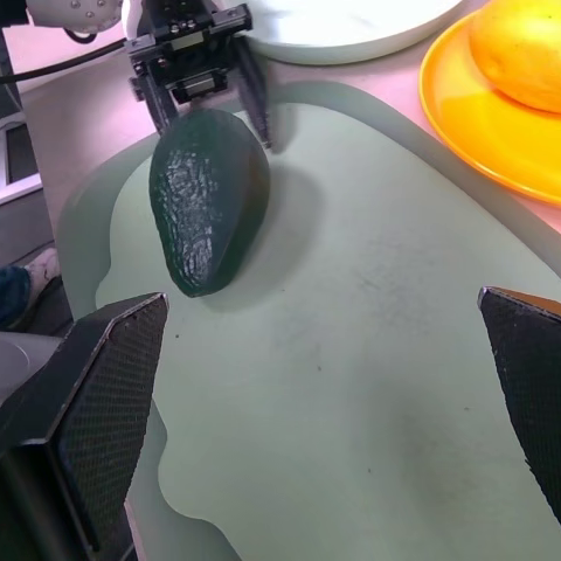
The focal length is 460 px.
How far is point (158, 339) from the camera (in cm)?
9.9
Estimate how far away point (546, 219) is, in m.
0.215
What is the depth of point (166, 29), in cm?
26.2
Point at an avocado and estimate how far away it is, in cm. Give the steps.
Pixel: (209, 178)
Endpoints: (151, 202), (267, 202)
Size in the image = 267 - 151 = 116 px
Physical size ~ 5.4 cm
Depth = focal length * physical size / size in the image = 460 * 5.4 / 116 = 21.4 cm
